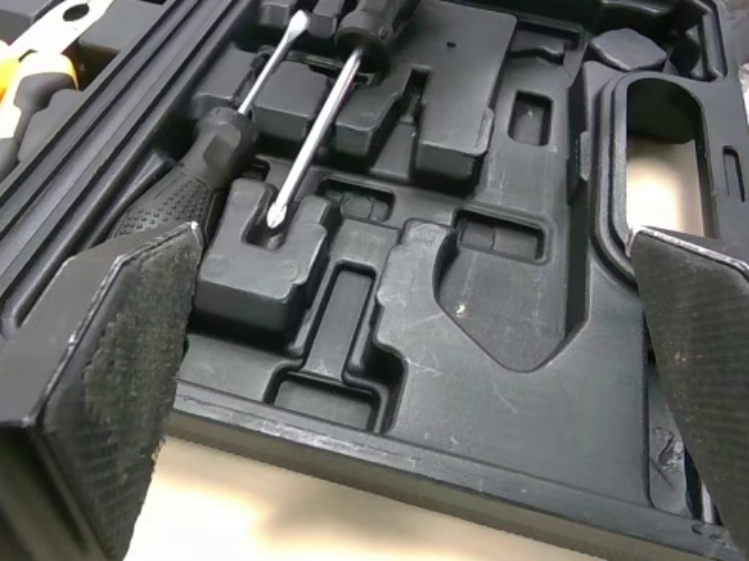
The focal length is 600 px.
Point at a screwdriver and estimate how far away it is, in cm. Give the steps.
Position in the image: (221, 152)
Endpoints: (202, 119), (250, 158)
Size in the image = sqrt((250 - 202)^2 + (158 - 119)^2) = 62 px
Real size: about 1.8 cm
Distance = focal length * real size / size in the image = 600 * 1.8 / 62 = 17.4 cm
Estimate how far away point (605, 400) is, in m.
0.144
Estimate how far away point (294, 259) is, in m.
0.161
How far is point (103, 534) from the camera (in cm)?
6.7
